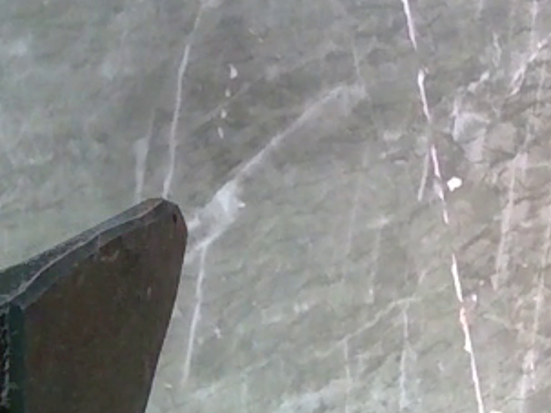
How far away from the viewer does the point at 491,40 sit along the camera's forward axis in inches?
16.94

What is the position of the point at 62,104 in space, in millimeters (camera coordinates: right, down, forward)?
(-90, -45, 362)

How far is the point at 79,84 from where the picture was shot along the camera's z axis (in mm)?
364

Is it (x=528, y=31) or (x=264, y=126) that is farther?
(x=528, y=31)

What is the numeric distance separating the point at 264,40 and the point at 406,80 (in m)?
0.079

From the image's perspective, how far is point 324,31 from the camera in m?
0.401

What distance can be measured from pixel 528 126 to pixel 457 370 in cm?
14.1

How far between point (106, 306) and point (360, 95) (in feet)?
0.970

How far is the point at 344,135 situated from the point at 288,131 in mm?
29

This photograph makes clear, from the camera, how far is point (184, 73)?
14.89 inches

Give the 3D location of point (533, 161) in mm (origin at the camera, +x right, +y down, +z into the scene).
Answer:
(146, -25, 428)

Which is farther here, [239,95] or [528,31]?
[528,31]

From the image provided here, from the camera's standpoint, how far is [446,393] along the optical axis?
39.6 centimetres

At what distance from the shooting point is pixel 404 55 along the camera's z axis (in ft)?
1.353

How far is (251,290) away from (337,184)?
0.066m

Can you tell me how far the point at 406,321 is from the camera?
15.55 inches

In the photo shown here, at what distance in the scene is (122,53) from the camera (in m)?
0.371

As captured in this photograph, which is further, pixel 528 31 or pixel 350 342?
pixel 528 31

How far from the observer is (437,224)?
406mm

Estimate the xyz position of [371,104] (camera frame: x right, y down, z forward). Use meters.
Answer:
(0.050, -0.053, 0.404)

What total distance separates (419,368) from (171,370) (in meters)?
0.119
